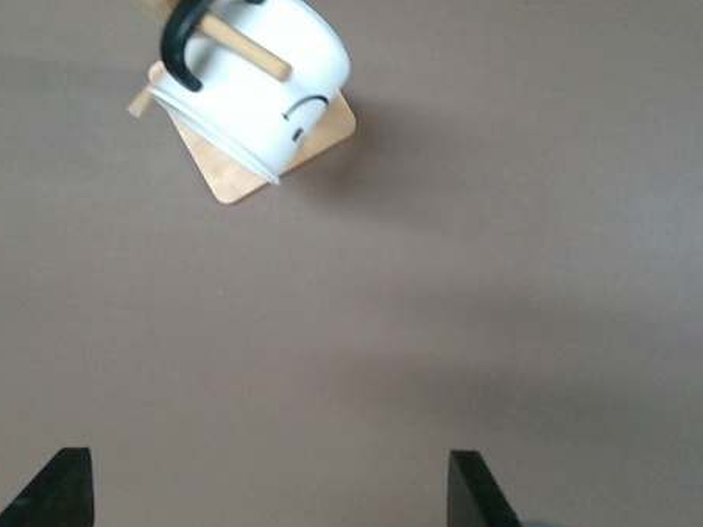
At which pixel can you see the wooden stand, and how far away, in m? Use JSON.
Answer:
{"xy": [226, 173], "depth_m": 0.605}

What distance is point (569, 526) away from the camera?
2.081 ft

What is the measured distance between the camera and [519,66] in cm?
60.4

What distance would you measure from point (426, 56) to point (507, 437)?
0.39 m

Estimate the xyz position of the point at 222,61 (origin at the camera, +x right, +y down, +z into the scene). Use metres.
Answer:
(-0.069, -0.108, 0.317)

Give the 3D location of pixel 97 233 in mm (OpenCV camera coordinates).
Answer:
(-268, -32, 619)

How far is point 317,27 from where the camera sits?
32.7 cm

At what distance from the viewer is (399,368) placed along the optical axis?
2.050 ft

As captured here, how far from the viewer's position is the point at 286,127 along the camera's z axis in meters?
0.34

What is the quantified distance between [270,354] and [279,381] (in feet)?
0.10

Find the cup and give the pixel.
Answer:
(259, 67)

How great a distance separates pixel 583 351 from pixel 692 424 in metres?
0.13

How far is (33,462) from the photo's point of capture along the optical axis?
63.5 cm

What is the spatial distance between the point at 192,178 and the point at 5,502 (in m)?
0.41

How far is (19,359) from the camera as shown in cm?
62.8

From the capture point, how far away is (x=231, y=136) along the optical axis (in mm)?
320
